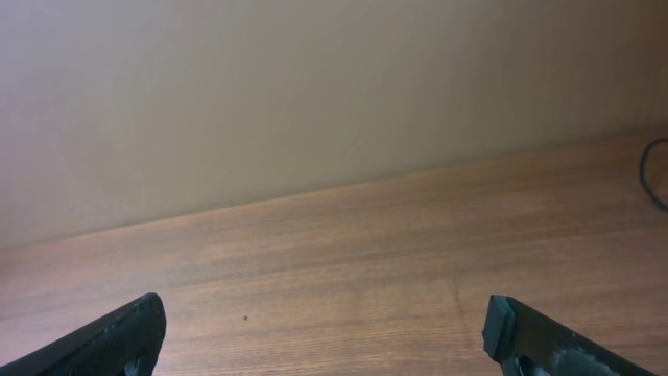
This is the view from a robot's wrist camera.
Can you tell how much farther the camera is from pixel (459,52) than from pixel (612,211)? about 14.4cm
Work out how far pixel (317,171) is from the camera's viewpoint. about 65.5cm
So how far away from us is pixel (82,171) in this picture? about 67.7cm
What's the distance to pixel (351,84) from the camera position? about 58.1cm
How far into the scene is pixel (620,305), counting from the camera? about 29.6cm
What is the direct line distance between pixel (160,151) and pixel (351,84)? about 38.7cm
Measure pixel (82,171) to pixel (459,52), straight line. about 74.7cm
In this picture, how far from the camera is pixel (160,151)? about 65.1cm
